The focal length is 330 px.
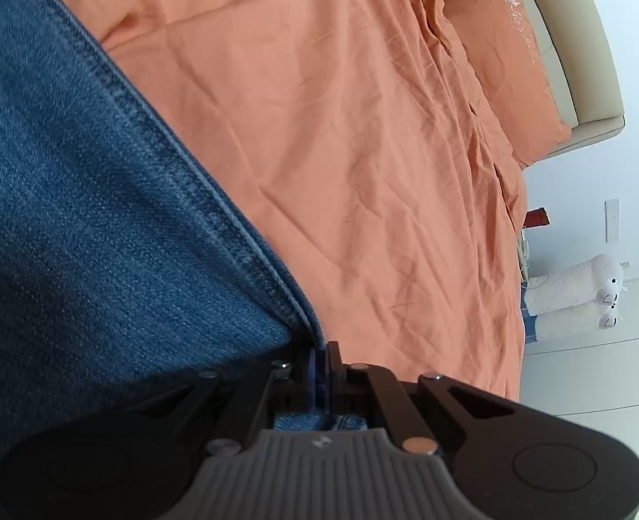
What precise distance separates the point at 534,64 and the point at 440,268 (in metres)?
0.86

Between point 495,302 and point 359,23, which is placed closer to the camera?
point 359,23

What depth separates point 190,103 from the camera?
94 mm

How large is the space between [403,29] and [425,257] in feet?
0.90

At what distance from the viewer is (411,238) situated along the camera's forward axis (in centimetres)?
18.2

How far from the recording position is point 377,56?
21.1cm

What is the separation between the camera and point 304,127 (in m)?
0.13

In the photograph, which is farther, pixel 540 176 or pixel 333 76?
pixel 540 176

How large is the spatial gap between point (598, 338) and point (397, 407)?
6.895 ft

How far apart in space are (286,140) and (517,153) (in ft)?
3.01

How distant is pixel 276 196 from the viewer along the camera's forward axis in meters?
0.12

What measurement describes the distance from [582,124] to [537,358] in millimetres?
1323

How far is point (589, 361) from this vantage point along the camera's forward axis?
1354mm

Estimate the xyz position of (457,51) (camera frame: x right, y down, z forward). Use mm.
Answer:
(255, -394, 498)

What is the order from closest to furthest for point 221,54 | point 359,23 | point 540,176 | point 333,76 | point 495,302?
point 221,54 < point 333,76 < point 359,23 < point 495,302 < point 540,176

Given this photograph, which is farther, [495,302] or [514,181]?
[514,181]

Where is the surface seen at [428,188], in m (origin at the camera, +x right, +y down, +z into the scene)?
(0.076, -0.050, 0.221)

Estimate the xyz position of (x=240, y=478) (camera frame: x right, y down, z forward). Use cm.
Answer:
(-1.4, 3.6, 4.6)

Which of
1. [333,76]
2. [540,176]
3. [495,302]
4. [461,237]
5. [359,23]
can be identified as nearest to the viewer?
[333,76]

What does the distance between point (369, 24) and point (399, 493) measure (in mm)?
294

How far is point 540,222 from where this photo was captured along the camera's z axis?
1.20 m

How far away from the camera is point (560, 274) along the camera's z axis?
48.58 inches

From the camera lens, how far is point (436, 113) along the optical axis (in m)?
0.29
